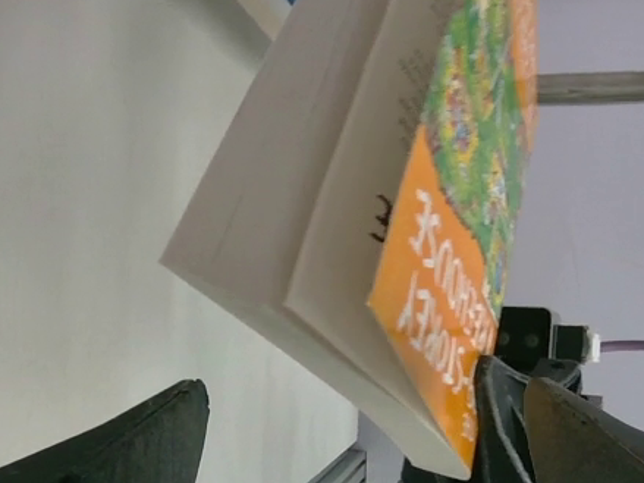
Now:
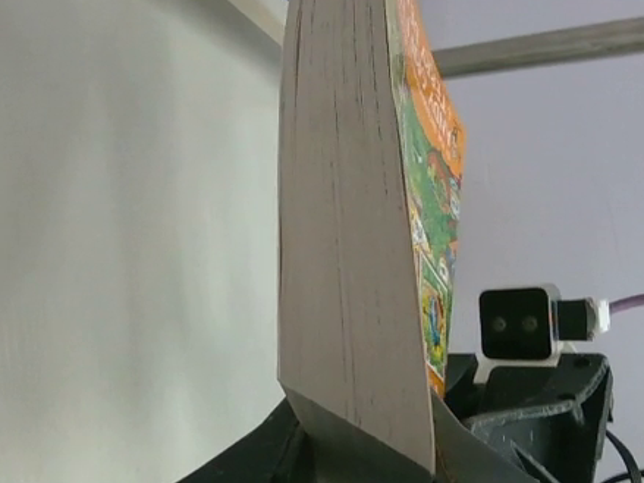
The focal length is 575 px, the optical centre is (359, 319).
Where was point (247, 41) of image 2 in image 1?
[252, 49]
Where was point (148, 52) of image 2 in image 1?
[165, 46]
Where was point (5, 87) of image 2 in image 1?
[36, 61]
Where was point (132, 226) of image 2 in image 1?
[133, 207]
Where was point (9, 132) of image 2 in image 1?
[35, 104]
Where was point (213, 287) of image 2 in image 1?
hidden
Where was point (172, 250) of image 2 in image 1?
[166, 234]
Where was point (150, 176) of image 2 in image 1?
[154, 162]
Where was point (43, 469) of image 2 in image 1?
[30, 423]
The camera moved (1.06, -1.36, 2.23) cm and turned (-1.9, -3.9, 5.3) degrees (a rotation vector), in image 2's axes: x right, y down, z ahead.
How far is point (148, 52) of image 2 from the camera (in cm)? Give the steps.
Match in image 1: (165, 46)
Lens distortion: small
Without the rotation = (165, 46) rotated by (1.9, 3.9, -5.3) degrees = (180, 46)
Parallax in x = 180 - 148 = 32 px
Pixels from centre = 180 - 359 = -179 px
Depth = (focal length * move right - pixels from centre * move ahead) / parallax = (575 * 1.06 - (-179) * 2.23) / 32 = (609.5 - (-399.17)) / 32 = 1008.67 / 32 = 31.5 cm
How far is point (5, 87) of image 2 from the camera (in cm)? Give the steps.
Match in image 1: (36, 61)
Lens distortion: small
Without the rotation = (36, 61) rotated by (1.9, 3.9, -5.3) degrees = (59, 76)
Parallax in x = 59 - 5 = 54 px
Pixels from centre = 59 - 359 = -300 px
Depth = (focal length * move right - pixels from centre * move ahead) / parallax = (575 * 1.06 - (-300) * 2.23) / 54 = (609.5 - (-669)) / 54 = 1278.5 / 54 = 23.7 cm
